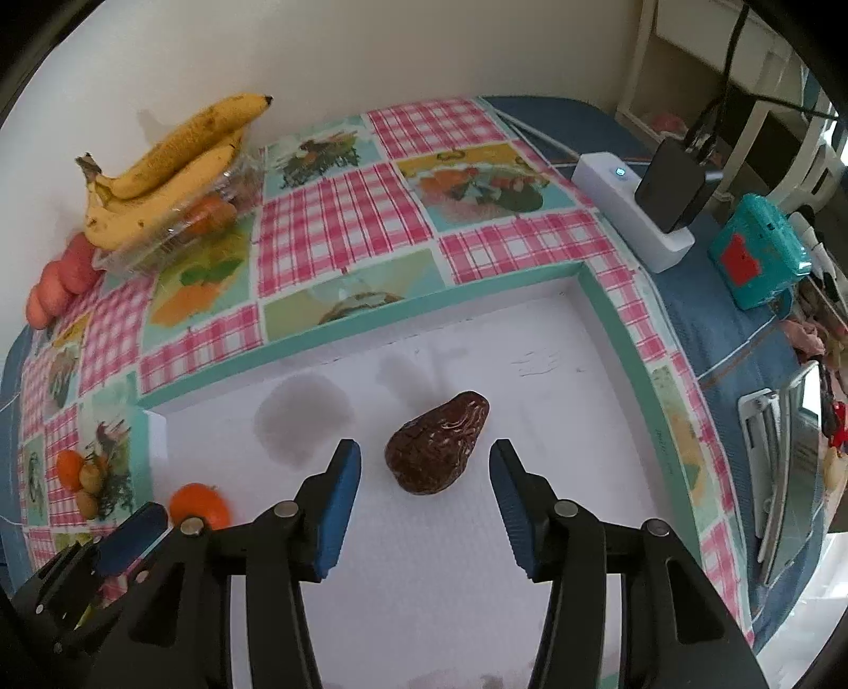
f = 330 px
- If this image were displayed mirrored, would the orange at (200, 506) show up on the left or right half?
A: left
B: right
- B
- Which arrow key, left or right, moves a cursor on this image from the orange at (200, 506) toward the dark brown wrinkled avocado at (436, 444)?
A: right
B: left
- A
